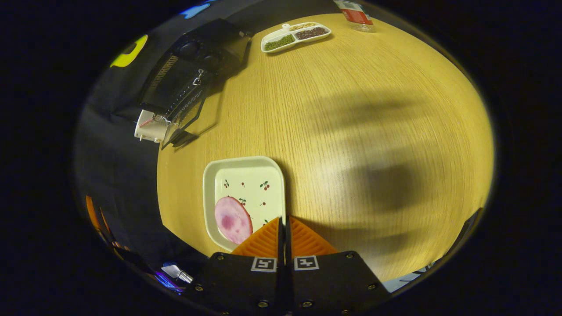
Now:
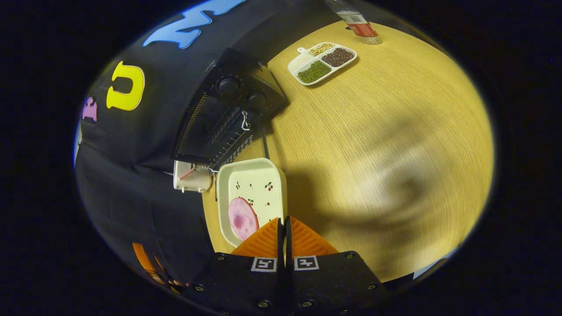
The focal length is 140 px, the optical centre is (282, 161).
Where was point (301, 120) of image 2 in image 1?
[245, 83]
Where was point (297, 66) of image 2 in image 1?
[271, 37]
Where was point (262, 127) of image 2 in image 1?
[209, 84]
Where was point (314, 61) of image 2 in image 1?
[287, 35]
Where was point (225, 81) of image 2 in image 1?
[187, 44]
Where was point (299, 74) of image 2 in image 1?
[267, 44]
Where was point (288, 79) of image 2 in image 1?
[256, 47]
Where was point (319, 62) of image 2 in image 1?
[290, 36]
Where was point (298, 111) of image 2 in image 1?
[247, 74]
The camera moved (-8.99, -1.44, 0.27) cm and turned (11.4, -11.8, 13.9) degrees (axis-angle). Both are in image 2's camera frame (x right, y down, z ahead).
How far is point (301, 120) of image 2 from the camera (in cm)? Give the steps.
Match in image 1: (245, 83)
Lens distortion: too large to triangulate
Depth by eye ~ 25.9 cm
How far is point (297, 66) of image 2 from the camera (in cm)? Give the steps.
Match in image 1: (271, 37)
Lens distortion: too large to triangulate
Depth by eye ~ 27.1 cm
